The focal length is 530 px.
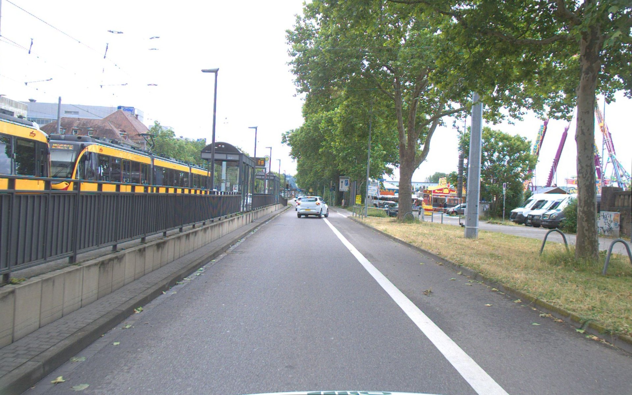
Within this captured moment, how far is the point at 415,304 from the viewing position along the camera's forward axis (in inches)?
299

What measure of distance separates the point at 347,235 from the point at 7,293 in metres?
17.1

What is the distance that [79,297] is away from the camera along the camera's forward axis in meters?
6.15

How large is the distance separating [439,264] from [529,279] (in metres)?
3.51

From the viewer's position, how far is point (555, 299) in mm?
7507

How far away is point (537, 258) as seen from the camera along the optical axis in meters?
13.2

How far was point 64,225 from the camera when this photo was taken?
19.6ft

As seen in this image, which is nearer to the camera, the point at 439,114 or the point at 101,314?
the point at 101,314

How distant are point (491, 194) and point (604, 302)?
48970 millimetres

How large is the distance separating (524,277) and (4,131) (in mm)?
17821

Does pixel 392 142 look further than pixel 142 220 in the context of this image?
Yes

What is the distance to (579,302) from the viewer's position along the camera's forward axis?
23.9 feet

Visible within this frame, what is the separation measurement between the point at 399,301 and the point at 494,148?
156ft

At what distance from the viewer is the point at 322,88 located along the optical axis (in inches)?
1299

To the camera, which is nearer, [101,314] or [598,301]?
[101,314]

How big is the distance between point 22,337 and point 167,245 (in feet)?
17.3

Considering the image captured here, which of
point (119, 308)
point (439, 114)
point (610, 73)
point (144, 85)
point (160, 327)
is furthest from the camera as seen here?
point (439, 114)

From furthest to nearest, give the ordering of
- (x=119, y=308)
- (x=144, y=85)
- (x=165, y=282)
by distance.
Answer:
(x=144, y=85)
(x=165, y=282)
(x=119, y=308)

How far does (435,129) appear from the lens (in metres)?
34.6

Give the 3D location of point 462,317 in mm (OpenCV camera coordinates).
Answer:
(1832, 1521, 6874)

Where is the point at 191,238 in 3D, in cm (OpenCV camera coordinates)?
(-300, 98, 1231)

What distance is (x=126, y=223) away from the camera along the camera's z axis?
812 centimetres

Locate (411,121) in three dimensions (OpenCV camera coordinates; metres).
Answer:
(5.70, -4.35, 33.49)
